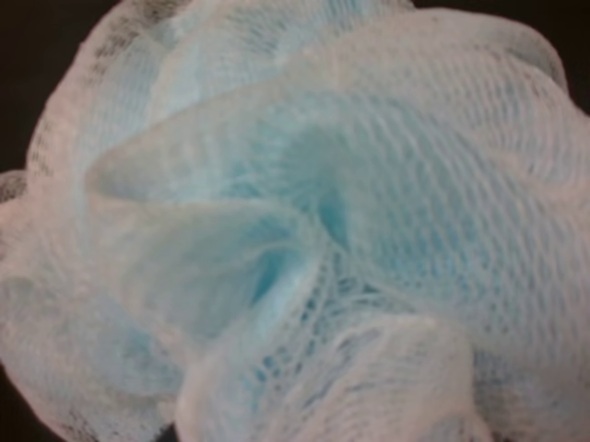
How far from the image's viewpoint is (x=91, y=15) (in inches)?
9.86

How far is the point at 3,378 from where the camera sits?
264 mm

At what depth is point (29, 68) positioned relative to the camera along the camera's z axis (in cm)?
25.1

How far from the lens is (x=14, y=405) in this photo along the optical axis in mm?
264

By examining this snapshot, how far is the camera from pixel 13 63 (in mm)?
251

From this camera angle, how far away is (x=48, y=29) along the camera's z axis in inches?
9.87
